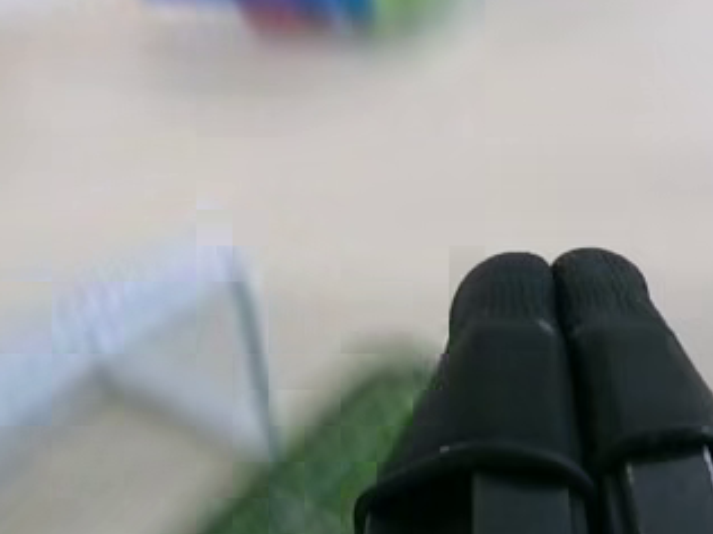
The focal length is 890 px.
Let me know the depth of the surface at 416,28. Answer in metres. The surface at 416,28 appears at a camera distance of 0.469 m.
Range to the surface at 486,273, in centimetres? Relative to the camera, the surface at 486,273 sits at a depth of 9.1 cm.
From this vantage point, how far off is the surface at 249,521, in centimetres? In camera coordinates, the surface at 249,521 has a depth of 19.8 cm.
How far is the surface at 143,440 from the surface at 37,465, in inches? Going straight from the surface at 143,440 to the surface at 37,465 covers 0.9 in.
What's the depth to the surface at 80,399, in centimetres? The distance from the camera to the surface at 80,399 is 23.8 cm.
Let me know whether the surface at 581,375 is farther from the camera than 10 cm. No
